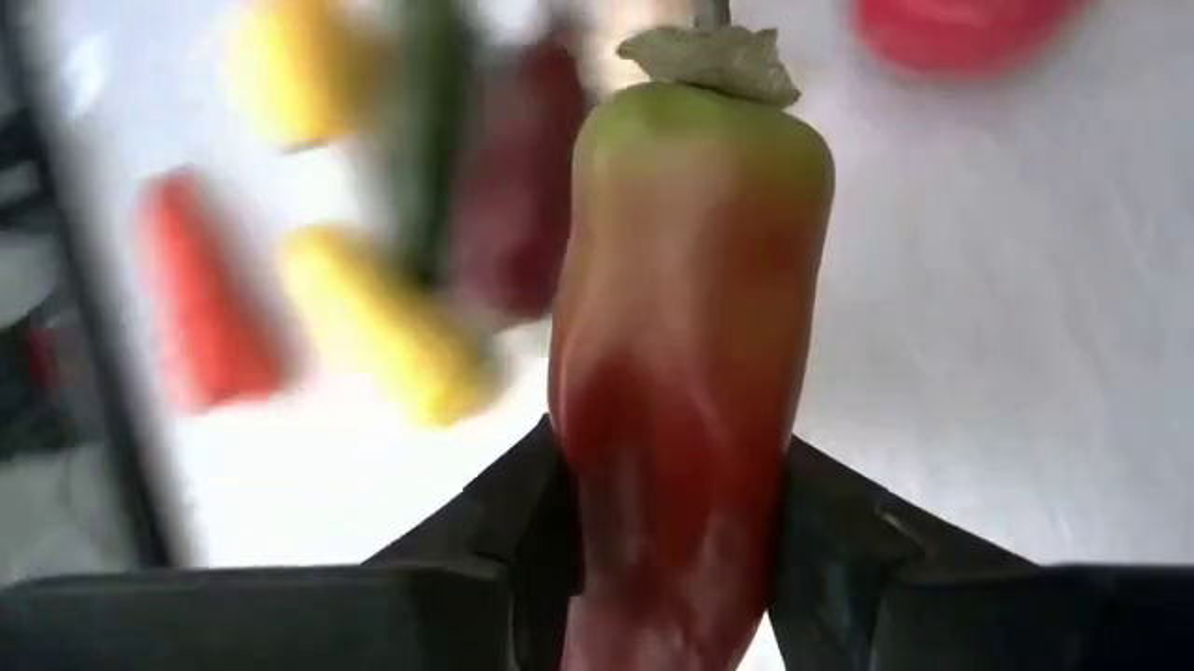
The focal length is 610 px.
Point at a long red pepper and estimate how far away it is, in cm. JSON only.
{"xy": [681, 355], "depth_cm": 7.8}
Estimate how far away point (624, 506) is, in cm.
8.3
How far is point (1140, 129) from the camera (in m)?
0.186
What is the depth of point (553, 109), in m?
0.223
